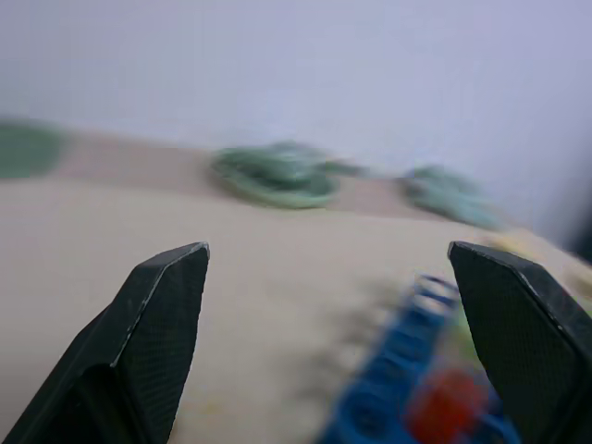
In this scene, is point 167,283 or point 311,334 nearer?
point 167,283

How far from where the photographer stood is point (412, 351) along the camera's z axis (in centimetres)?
26.0

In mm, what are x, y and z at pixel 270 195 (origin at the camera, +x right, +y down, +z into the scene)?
(-33, -38, 490)

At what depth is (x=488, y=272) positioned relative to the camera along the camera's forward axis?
8.2 cm

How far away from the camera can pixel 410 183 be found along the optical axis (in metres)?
0.697

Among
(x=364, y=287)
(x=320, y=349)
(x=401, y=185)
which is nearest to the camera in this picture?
(x=320, y=349)

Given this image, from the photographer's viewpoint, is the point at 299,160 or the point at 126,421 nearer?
the point at 126,421

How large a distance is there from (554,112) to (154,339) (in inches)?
41.14

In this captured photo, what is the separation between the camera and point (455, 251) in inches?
3.86

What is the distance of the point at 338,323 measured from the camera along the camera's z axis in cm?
31.8

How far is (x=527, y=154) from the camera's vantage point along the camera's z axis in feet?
2.881

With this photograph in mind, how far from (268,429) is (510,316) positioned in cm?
18.4

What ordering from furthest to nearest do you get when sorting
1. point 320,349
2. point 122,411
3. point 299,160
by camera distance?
point 299,160, point 320,349, point 122,411

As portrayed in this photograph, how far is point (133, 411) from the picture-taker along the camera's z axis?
61 millimetres

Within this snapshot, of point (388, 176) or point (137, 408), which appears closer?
point (137, 408)

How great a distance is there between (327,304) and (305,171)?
0.783 feet

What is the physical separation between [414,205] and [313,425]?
0.529 m

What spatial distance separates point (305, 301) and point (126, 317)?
277mm

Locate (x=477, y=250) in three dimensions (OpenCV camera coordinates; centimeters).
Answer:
(4.4, 0.6, 8.8)

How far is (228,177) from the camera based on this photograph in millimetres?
520

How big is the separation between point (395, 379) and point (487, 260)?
175 mm

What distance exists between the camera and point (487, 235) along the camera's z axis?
0.652 m

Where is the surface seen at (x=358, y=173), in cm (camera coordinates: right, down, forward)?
(13.1, -10.5, 75.9)
